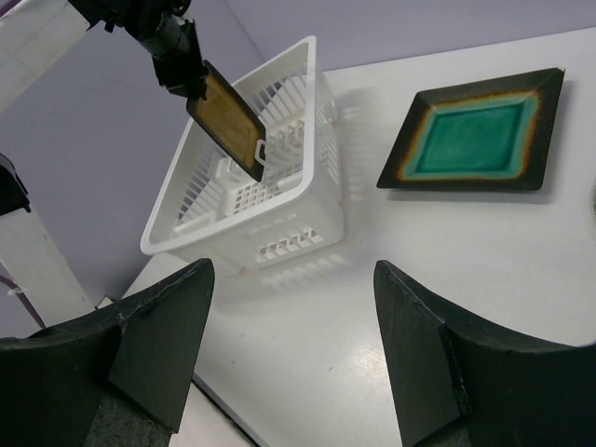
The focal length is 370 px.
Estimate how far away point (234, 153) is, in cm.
63.7
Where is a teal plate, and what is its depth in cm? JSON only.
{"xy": [477, 135], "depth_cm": 49.9}
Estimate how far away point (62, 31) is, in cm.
38.8
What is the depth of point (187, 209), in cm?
68.0
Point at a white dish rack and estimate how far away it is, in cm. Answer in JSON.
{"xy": [249, 214], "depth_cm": 44.3}
